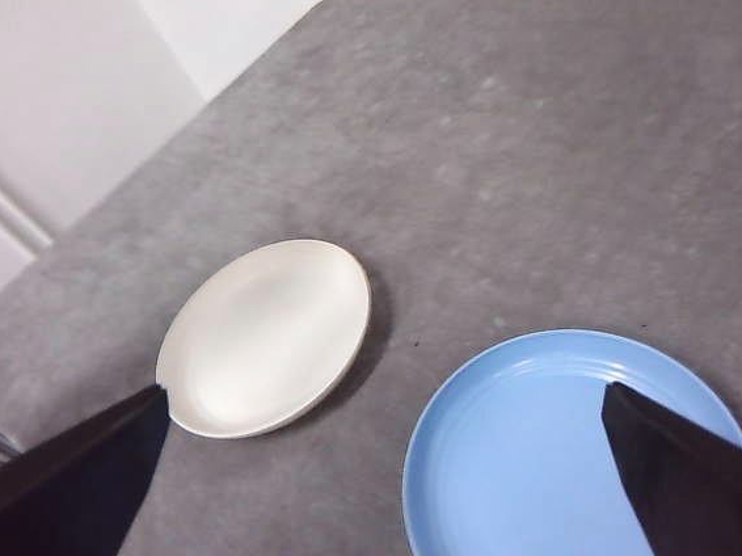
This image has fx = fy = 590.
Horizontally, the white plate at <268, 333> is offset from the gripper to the left.
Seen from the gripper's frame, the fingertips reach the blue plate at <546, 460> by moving 10.1 cm right, 18.2 cm down and 19.9 cm forward.
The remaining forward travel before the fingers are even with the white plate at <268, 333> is 36.8 cm.
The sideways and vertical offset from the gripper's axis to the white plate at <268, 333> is 10.6 cm left and 18.2 cm down.
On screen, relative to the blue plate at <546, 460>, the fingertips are higher.
